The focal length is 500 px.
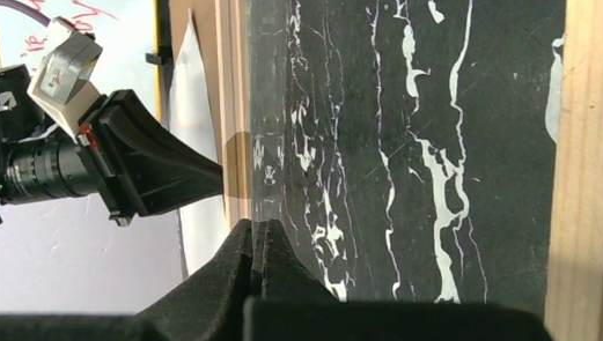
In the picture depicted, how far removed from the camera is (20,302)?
2.679ft

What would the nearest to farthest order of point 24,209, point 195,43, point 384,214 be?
point 384,214 → point 195,43 → point 24,209

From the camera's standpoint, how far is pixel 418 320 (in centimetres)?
3.3

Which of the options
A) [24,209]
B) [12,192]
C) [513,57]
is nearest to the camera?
[513,57]

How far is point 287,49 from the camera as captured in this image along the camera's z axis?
0.318m

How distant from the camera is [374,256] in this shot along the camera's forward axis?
242 millimetres

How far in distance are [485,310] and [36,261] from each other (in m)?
0.923

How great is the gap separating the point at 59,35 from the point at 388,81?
27.5 cm

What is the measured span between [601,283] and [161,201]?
0.371m

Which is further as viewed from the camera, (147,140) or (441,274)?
(147,140)

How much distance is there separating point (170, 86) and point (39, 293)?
0.424m

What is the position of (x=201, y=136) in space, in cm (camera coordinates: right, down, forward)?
(-11.3, -3.8, 56.4)

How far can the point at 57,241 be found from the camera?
0.832m

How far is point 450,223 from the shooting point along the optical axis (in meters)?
0.188

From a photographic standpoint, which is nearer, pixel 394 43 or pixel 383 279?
pixel 394 43

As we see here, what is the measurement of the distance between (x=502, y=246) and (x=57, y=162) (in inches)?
14.38

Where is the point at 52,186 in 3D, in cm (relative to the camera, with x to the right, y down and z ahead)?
(-21.2, 1.4, 41.7)

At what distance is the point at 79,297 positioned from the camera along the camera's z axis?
85.2 cm

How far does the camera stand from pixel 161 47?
71.2 centimetres

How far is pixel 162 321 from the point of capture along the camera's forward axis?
72mm

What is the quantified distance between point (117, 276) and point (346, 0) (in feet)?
2.522

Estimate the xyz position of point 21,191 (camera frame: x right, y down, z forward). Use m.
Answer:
(-0.240, 0.018, 0.419)
